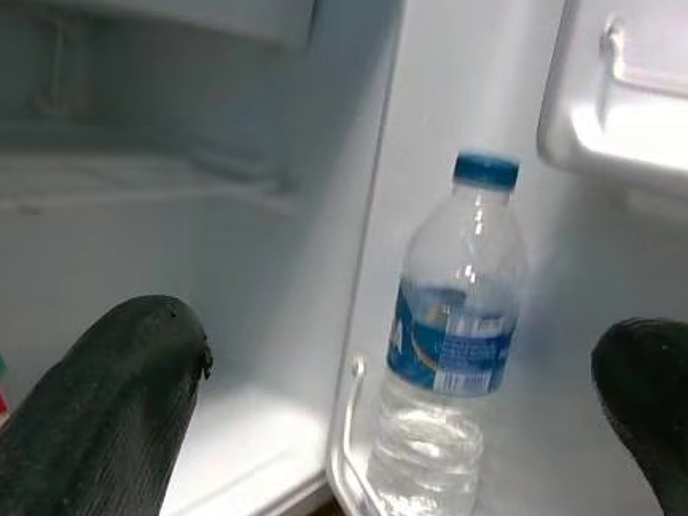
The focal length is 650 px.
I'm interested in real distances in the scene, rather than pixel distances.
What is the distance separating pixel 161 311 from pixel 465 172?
23.3cm

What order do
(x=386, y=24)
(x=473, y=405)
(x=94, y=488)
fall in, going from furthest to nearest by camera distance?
1. (x=386, y=24)
2. (x=473, y=405)
3. (x=94, y=488)

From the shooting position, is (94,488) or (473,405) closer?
(94,488)

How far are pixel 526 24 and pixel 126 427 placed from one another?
0.32 m

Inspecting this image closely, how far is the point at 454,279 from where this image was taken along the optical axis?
29.4 centimetres

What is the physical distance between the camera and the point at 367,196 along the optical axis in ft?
1.41

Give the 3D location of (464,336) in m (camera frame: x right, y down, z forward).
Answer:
(0.056, 0.037, 0.295)

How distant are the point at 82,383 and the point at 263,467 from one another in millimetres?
389

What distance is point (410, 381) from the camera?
31.5 centimetres

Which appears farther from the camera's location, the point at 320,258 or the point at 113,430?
the point at 320,258

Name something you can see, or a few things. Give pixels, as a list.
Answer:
- clear water bottle (451, 363)

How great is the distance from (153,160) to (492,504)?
34.0 centimetres

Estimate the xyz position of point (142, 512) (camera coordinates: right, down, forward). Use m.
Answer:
(-0.024, 0.030, 0.075)

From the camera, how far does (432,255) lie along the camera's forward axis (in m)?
0.30

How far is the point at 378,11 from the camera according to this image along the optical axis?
410 mm

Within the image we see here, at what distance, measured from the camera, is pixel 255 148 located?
490 millimetres

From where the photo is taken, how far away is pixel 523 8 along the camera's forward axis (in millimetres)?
333

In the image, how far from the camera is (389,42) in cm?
40.6
